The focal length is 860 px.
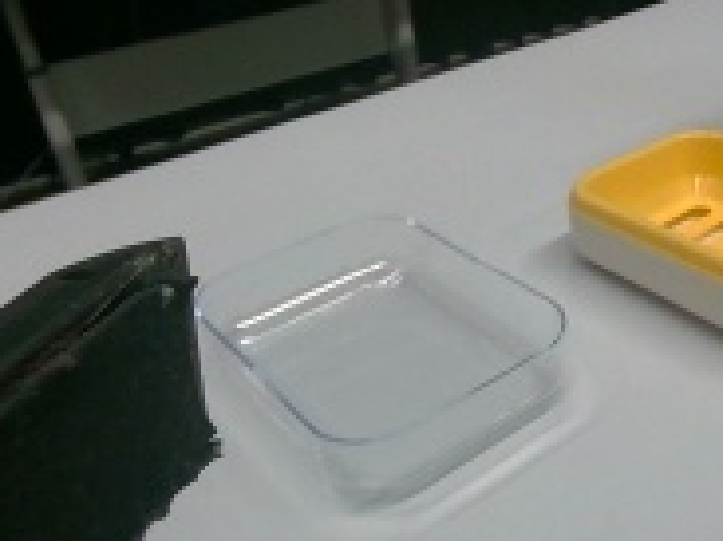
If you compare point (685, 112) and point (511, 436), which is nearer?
point (511, 436)

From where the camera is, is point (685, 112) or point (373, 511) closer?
point (373, 511)

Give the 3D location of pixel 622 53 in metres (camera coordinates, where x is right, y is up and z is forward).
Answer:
(0.190, 0.160, 0.601)

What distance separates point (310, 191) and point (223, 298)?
130mm

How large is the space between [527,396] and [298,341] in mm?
108

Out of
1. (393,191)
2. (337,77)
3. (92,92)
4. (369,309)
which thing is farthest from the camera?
(337,77)

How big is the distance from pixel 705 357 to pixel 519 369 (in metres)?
0.079

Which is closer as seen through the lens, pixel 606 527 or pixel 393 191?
pixel 606 527

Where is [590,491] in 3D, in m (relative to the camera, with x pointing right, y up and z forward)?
(0.070, -0.068, 0.256)

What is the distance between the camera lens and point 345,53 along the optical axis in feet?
6.546

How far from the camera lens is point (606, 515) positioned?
247 millimetres

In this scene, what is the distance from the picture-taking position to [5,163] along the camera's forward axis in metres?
1.878

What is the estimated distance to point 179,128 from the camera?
2.064 meters

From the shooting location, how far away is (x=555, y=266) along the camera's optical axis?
371 mm

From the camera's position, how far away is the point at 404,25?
1981 millimetres

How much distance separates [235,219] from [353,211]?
0.206 feet

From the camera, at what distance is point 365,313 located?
0.362 metres

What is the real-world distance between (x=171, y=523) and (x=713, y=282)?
19.6 cm

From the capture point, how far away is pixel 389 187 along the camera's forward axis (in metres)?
0.468

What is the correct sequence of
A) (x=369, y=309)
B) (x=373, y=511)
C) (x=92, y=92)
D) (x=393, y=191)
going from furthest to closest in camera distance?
(x=92, y=92)
(x=393, y=191)
(x=369, y=309)
(x=373, y=511)

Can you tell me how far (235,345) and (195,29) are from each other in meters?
1.769

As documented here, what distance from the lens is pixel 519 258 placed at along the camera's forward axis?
381mm

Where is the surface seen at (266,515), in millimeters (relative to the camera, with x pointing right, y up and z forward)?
(-28, -76, 278)
